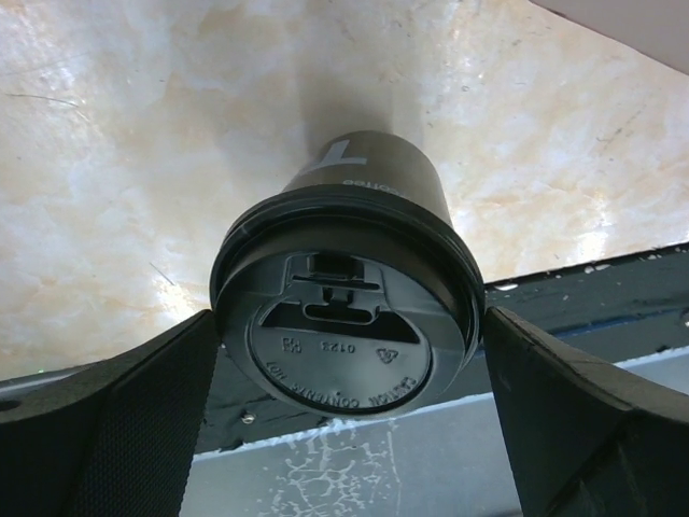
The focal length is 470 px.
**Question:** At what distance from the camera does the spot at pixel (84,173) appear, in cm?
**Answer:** 21.4 cm, roughly.

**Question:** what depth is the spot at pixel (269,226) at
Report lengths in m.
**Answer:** Roughly 0.131 m.

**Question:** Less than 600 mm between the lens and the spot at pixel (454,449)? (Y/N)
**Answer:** Y

